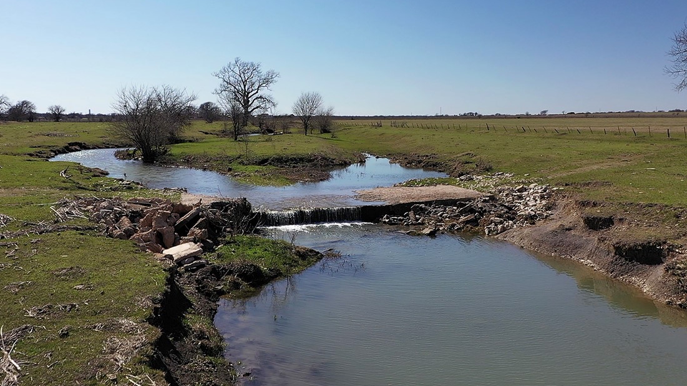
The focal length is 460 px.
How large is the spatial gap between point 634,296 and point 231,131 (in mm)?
66431

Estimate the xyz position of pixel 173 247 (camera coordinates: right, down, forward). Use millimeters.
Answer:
(-5352, 1721, 14518)

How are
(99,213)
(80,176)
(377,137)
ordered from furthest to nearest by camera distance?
(377,137) → (80,176) → (99,213)

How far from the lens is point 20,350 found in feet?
23.3

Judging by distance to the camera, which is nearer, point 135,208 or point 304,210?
point 135,208

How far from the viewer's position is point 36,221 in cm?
1472

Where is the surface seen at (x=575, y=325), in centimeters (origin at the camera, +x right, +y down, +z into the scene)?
(599, 343, 1210)

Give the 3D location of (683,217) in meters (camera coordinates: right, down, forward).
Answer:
(11.94, 0.84, 16.53)

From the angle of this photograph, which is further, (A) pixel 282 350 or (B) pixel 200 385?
(A) pixel 282 350

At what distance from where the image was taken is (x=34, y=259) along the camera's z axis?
11.2 m

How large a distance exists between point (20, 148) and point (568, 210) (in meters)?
47.0

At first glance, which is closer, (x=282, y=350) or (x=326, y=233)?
(x=282, y=350)

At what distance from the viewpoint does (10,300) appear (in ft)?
28.8

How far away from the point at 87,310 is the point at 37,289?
159cm

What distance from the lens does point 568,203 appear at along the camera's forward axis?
21.8m

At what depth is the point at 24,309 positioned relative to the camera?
27.6 ft

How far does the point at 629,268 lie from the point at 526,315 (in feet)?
17.8

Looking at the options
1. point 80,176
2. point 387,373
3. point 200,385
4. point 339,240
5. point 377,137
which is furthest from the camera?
point 377,137

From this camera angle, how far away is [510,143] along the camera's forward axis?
45.7 metres

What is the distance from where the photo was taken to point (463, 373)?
31.3 ft

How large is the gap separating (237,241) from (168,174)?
23.1m

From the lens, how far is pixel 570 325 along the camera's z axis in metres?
12.1

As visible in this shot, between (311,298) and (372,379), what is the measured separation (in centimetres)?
438
